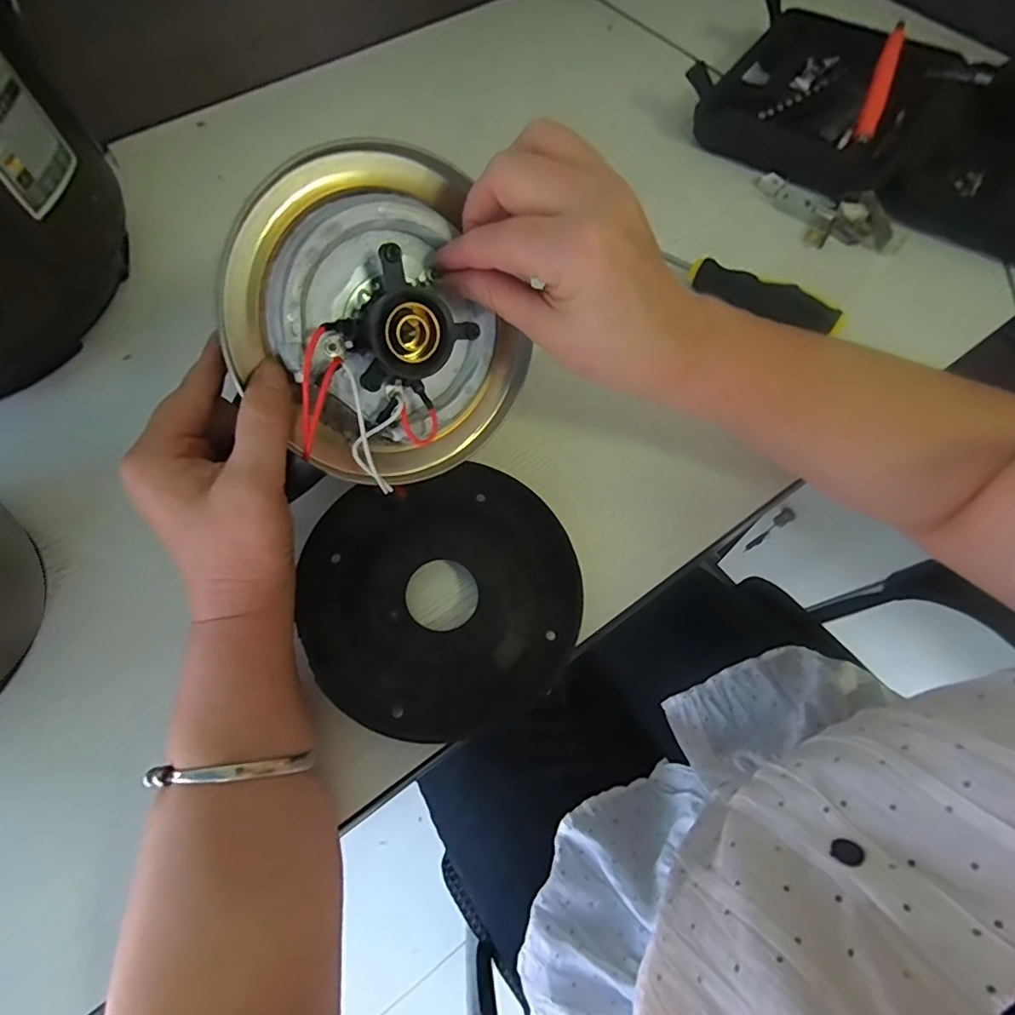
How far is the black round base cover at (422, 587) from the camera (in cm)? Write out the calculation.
Edge pixels: (295, 603), (583, 603)
Actual span ≈ 15.3 cm
Span in pixels = 583 - 295 = 288 px
Focal length ≈ 550 px
Distance = focal length · actual span / span in pixels = 550 · 15.3 / 288 = 29.2 cm
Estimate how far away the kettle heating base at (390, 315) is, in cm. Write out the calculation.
Edge pixels: (373, 140), (373, 482)
Actual span ≈ 15.4 cm
Span in pixels = 482 - 140 = 342 px
Distance = focal length · actual span / span in pixels = 550 · 15.4 / 342 = 24.8 cm
